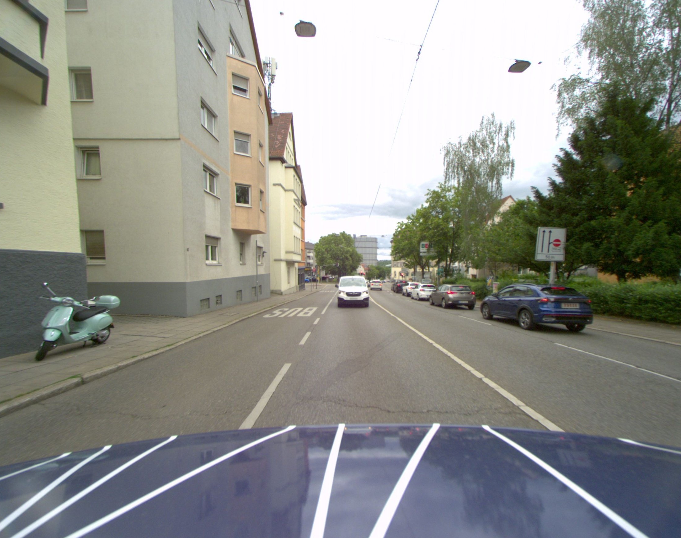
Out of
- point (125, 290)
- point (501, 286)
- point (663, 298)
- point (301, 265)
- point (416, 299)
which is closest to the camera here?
point (663, 298)

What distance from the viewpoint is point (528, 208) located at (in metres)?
34.7

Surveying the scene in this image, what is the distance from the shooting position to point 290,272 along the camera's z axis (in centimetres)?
3341

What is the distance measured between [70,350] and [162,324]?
191 inches

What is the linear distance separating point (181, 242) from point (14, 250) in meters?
5.49

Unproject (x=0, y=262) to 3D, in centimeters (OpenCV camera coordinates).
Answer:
(-626, -10, 518)

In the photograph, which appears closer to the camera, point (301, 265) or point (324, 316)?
point (324, 316)

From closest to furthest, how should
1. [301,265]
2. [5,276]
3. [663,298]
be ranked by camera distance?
[5,276]
[663,298]
[301,265]

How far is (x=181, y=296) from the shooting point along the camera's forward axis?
10988 mm

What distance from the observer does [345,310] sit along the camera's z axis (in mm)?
16525

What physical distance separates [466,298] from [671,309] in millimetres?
7741

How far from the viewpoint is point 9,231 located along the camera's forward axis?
5.44m

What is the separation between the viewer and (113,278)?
11045mm

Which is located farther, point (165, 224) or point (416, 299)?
point (416, 299)

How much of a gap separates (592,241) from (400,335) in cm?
1384

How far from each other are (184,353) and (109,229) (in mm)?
7625

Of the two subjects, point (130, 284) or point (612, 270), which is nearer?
point (130, 284)

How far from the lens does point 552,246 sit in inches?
534

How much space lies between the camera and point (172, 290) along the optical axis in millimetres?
10982

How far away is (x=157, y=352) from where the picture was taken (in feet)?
21.6

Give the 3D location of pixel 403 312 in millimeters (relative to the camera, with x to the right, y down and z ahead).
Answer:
(3482, 2482, 15565)

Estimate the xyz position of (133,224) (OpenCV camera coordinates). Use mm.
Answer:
(-8038, -1693, 10981)

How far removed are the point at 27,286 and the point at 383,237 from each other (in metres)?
35.3
